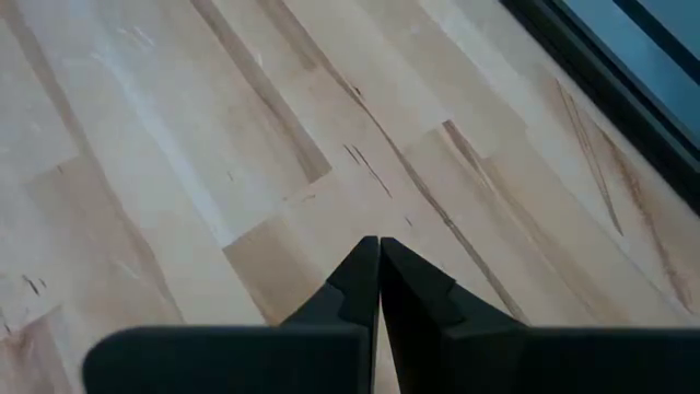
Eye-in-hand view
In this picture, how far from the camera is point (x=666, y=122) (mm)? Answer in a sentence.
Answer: That's 237 millimetres.
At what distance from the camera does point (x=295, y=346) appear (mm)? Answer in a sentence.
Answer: That's 35 millimetres.
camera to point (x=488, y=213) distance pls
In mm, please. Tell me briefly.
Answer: About 232 millimetres.
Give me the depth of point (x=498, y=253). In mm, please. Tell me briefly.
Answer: Roughly 225 millimetres.
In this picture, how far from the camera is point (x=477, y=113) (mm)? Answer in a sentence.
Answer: Its depth is about 250 millimetres.
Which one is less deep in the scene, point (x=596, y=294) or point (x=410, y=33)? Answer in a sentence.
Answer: Point (x=596, y=294) is the nearer one.
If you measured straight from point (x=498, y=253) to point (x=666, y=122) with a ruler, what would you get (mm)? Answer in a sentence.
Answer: My estimate is 147 millimetres.
